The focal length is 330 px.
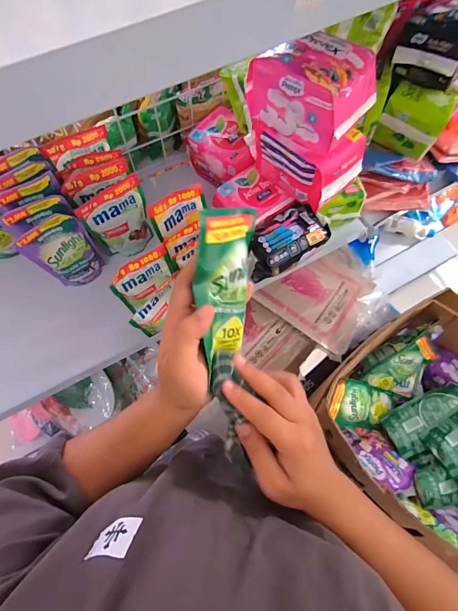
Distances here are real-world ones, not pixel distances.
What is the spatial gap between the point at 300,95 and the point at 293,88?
0.012m

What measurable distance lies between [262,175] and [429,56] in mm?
277

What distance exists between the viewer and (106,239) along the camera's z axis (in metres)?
0.510

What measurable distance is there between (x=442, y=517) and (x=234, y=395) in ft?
1.730

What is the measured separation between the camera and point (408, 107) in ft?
1.594

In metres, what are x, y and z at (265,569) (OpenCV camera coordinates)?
(0.026, 0.184, 0.228)

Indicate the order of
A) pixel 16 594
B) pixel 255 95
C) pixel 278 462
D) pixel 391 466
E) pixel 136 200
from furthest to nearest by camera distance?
pixel 391 466 → pixel 136 200 → pixel 255 95 → pixel 278 462 → pixel 16 594

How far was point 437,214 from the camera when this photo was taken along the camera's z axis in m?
1.042

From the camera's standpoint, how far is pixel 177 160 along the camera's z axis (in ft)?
2.088

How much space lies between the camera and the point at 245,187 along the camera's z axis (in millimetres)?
514

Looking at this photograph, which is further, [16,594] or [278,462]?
[278,462]

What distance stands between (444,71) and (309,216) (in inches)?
10.48

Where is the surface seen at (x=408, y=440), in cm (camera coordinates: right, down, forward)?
(32.0, 23.9, 57.9)

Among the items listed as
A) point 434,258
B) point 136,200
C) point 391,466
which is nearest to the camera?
point 136,200

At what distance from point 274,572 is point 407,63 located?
63.8cm

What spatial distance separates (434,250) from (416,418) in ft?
3.653

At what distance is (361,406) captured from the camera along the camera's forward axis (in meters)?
0.591

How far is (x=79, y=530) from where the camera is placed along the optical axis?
231 mm

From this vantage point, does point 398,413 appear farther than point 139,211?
Yes

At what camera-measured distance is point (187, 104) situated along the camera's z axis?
1.803ft

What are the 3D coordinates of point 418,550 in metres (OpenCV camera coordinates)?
(0.168, 0.217, 0.289)

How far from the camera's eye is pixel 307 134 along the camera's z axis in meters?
0.415

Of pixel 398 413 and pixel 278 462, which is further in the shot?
pixel 398 413
